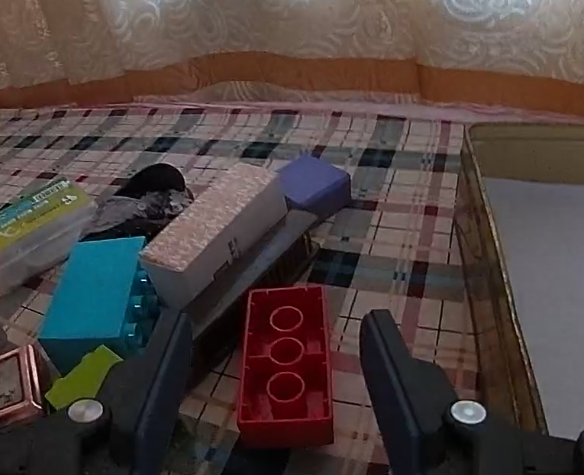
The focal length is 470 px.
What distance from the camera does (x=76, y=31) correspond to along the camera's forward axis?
0.398 m

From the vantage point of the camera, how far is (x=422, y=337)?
19.2cm

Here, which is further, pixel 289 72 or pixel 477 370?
pixel 289 72

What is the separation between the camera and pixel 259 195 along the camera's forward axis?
218mm

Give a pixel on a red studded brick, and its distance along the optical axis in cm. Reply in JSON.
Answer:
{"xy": [287, 366], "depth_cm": 16.2}

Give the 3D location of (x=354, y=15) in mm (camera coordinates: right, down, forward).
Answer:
(49, -169, 329)

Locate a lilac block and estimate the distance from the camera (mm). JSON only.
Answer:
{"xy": [315, 188], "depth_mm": 252}

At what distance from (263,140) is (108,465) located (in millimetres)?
300

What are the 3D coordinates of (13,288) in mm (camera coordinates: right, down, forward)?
(-163, 33, 240)

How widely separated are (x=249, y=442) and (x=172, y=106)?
345mm

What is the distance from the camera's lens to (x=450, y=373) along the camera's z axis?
17.6 cm

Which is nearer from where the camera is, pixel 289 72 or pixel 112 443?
pixel 112 443

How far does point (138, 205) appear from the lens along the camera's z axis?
9.39 inches

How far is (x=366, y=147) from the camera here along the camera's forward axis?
320mm

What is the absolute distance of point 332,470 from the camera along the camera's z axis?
15.0 cm

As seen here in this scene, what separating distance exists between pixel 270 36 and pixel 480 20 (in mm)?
179

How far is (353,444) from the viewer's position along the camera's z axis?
0.518ft

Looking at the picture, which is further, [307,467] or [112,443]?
[307,467]

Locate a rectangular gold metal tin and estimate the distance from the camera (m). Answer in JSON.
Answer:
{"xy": [489, 285], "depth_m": 0.158}

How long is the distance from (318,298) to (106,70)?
36.3cm
